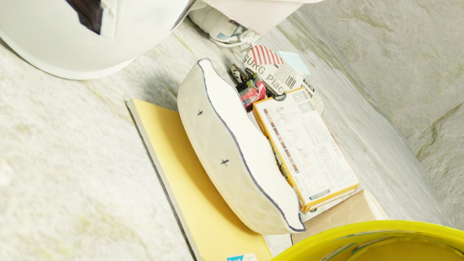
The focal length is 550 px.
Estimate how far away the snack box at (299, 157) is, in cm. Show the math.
Edges: (285, 93), (338, 199)
True span ≈ 14.8 cm
Span in the image = √((338 - 285)² + (199 - 93)²) = 119 px
Depth = focal length · true span / span in the image = 550 · 14.8 / 119 = 68.4 cm
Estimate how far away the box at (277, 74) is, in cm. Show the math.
Edges: (230, 68), (324, 106)
True span ≈ 16.0 cm
Span in the image = √((324 - 230)² + (106 - 68)²) = 101 px
Depth = focal length · true span / span in the image = 550 · 16.0 / 101 = 87.1 cm
